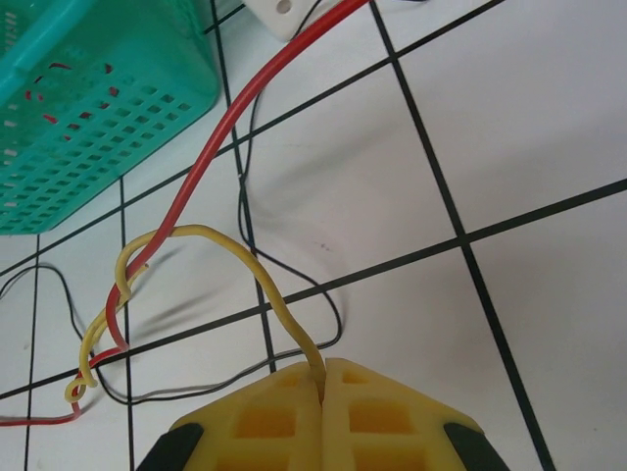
Input: Estimate the distance between the camera and point <469, 223>. A rough figure will do.
Output: 16 cm
Input: Judging from the image, how far is point <469, 223> from point <21, 305>? A rough figure will do.
Output: 33 cm
Input: Is point <21, 305> or point <168, 387> the nearer one?
Output: point <168, 387>
Input: Depth of point <118, 376> from the viewer? A rough figure will do.
Output: 23 cm
